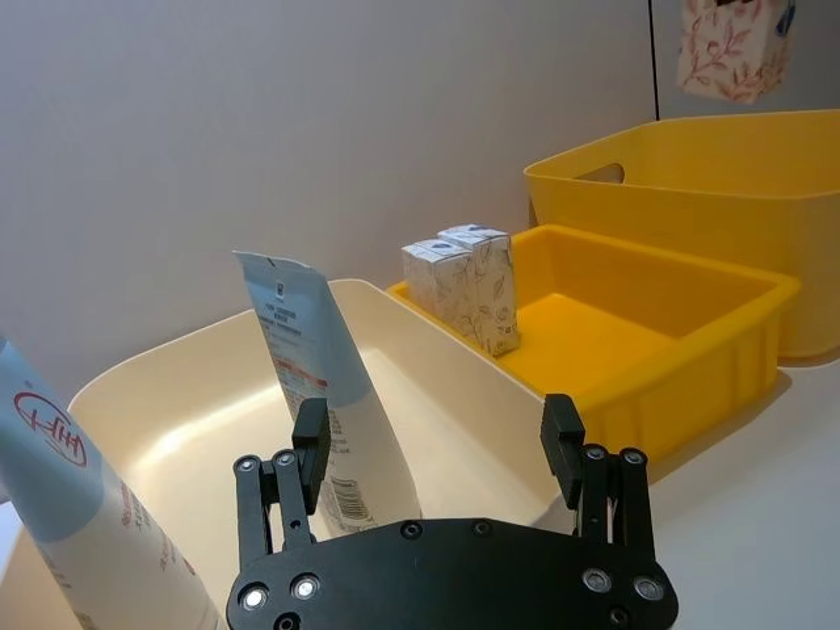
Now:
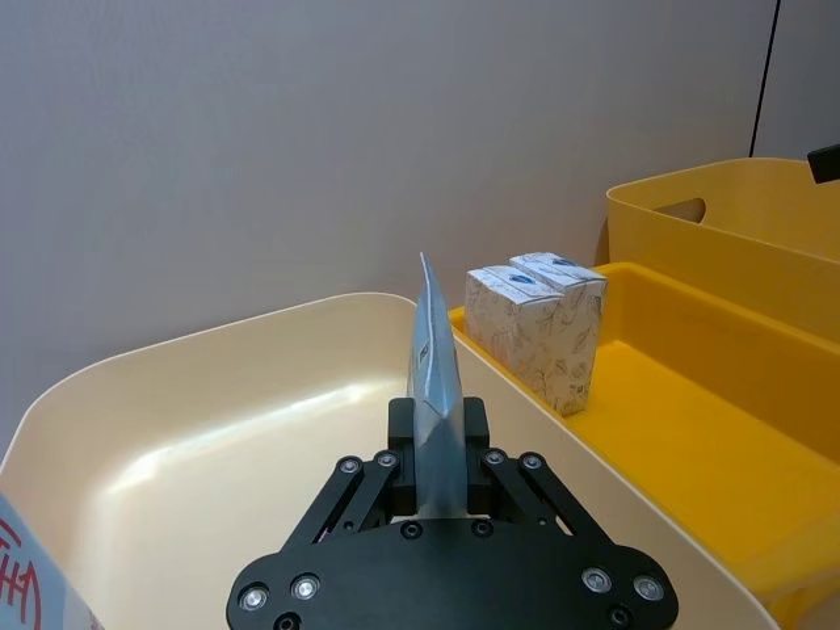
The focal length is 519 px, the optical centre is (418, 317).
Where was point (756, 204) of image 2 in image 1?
[668, 160]
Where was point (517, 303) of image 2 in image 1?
[432, 262]
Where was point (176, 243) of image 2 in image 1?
[171, 260]
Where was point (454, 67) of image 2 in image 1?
[371, 89]
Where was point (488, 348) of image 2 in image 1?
[424, 305]
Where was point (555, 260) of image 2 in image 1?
[472, 228]
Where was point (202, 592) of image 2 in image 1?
[217, 514]
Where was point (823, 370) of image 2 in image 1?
[686, 278]
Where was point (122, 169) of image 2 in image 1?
[122, 208]
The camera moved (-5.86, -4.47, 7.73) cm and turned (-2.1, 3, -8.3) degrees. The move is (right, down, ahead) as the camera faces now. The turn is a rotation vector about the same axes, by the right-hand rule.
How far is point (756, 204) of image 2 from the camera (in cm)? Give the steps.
In image 1: (668, 160)
Lens distortion: small
With the camera's turn undone = (668, 160) rotated by (2.1, -3, 8.3) degrees = (659, 179)
Disparity in x = 659 − 756 = -97 px
Pixels from centre = 659 − 418 = 241 px
Depth = (focal length × move right − pixels from centre × move ahead) ÷ disparity = (519 × (-5.86) − 241 × 7.73) ÷ (-97) = (-3041.34 − 1862.93) ÷ (-97) = -4904.27 ÷ (-97) = 50.6 cm
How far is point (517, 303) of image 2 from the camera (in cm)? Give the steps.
In image 1: (432, 262)
Lens distortion: small
With the camera's turn undone = (432, 262) rotated by (2.1, -3, 8.3) degrees = (414, 243)
Disparity in x = 414 − 517 = -103 px
Pixels from centre = 414 − 418 = -4 px
Depth = (focal length × move right − pixels from centre × move ahead) ÷ disparity = (519 × (-5.86) − (-4) × 7.73) ÷ (-103) = (-3041.34 − (-30.92)) ÷ (-103) = -3010.42 ÷ (-103) = 29.2 cm
